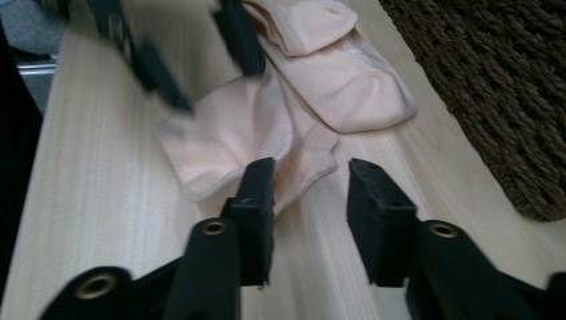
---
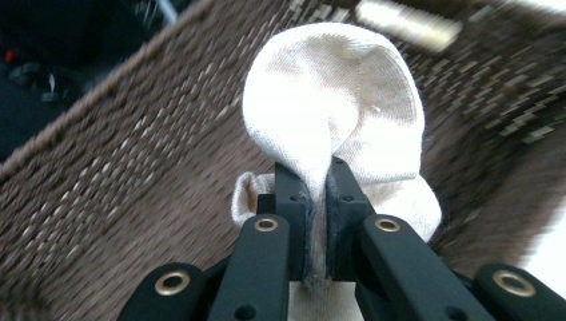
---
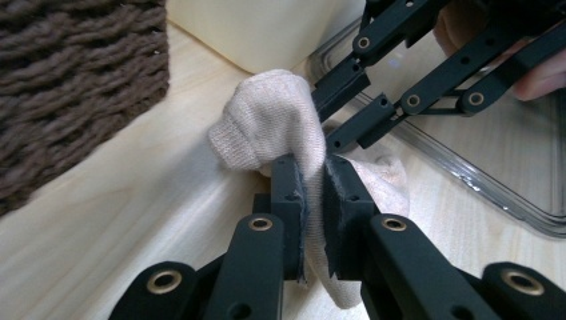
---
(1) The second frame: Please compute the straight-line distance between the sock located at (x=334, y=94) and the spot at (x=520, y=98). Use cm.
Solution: roughly 16.9 cm
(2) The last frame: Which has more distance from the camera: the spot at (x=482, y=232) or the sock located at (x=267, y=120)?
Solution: the spot at (x=482, y=232)
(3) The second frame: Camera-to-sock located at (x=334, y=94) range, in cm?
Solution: roughly 10.8 cm
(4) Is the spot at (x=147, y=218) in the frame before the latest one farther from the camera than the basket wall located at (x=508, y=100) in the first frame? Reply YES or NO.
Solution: YES
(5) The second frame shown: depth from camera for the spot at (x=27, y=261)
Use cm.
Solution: roughly 26.3 cm
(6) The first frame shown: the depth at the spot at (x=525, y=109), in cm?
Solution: roughly 15.4 cm
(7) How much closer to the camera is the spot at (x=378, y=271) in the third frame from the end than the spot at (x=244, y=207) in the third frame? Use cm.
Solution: 6.3 cm
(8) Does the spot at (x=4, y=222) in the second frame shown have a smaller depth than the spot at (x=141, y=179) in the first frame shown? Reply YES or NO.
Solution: NO
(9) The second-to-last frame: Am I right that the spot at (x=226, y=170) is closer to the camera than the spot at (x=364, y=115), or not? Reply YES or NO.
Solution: NO
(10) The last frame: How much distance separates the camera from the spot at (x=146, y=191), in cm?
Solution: roughly 12.6 cm
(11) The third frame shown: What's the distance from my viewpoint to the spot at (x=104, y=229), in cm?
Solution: roughly 11.4 cm
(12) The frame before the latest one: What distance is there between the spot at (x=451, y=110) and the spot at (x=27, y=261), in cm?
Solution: roughly 40.3 cm
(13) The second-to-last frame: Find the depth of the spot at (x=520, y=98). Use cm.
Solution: roughly 19.7 cm
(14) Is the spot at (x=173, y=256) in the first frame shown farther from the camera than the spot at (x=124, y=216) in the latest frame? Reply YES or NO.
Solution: YES
